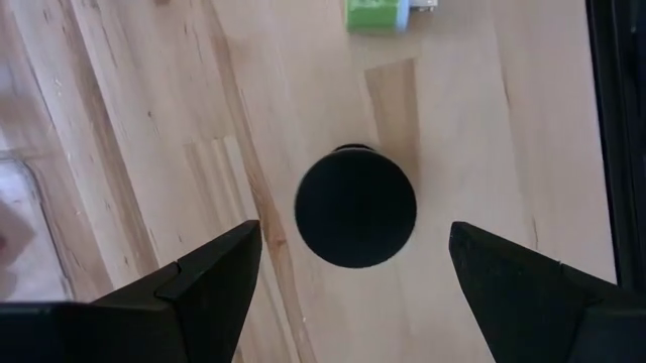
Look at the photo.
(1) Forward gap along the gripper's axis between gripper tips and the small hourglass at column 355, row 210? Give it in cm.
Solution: 1.6 centimetres.
